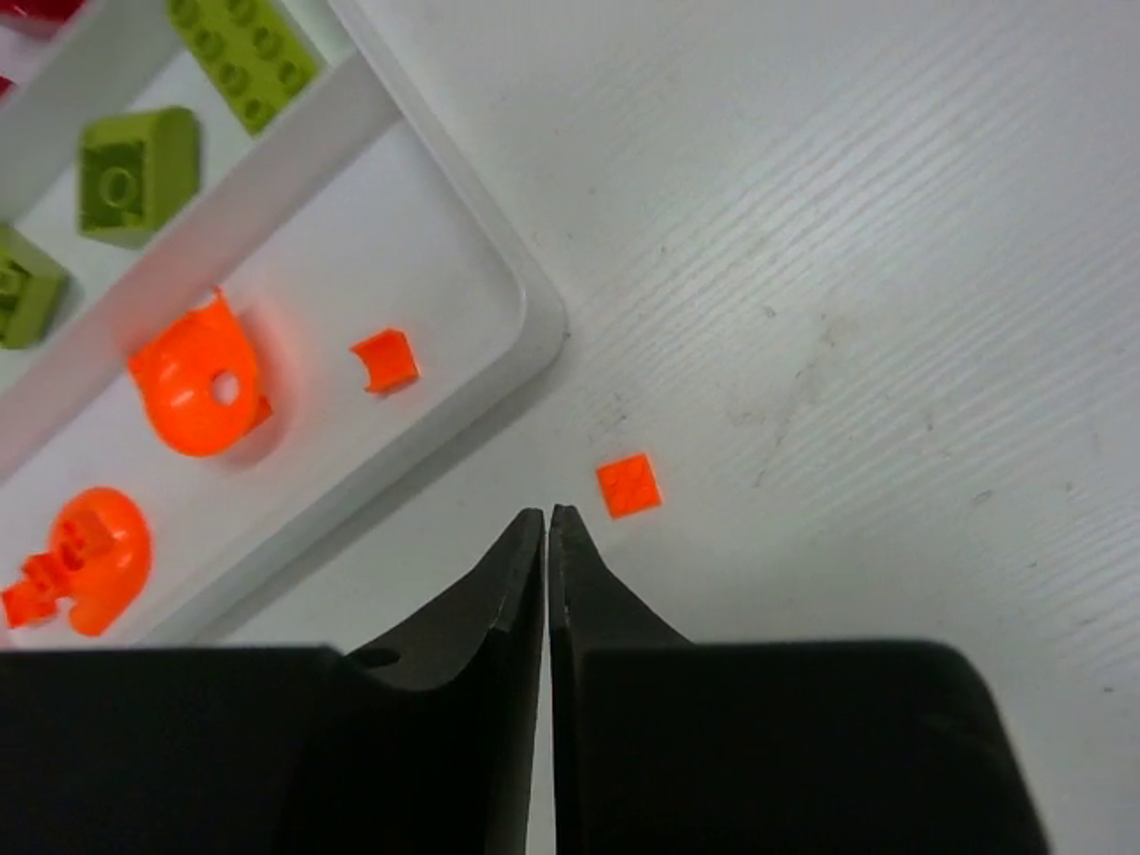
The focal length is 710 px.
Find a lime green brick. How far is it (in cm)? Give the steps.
Position in the image: (139, 159)
Edges: (79, 177), (198, 177)
Size in the image = 198 − 79 = 119 px
True size ≈ 3.8 cm
Depth = focal length × true size / size in the image = 710 × 3.8 / 119 = 22.7 cm
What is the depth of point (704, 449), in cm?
20.8
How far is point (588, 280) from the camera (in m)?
0.216
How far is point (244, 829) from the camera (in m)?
0.029
